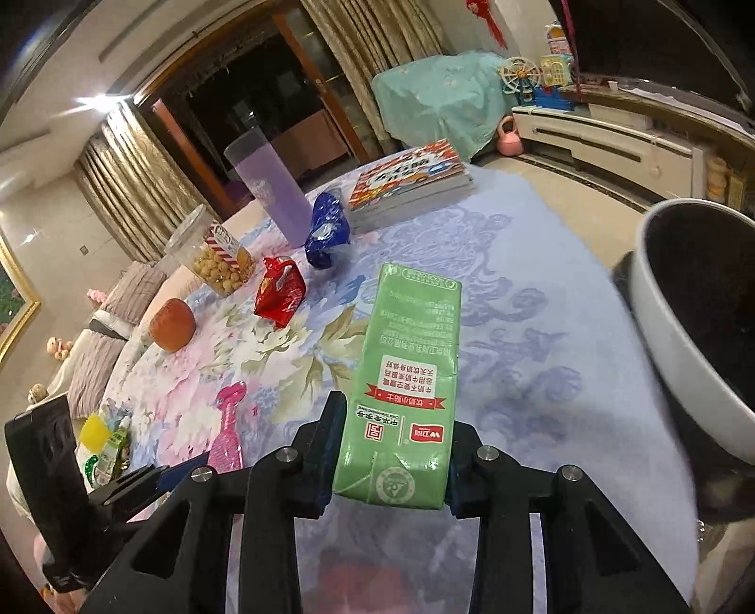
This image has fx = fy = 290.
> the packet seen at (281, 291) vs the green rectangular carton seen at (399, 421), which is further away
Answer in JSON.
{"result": "packet"}
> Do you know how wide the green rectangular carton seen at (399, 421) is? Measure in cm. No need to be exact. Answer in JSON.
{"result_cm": 3}
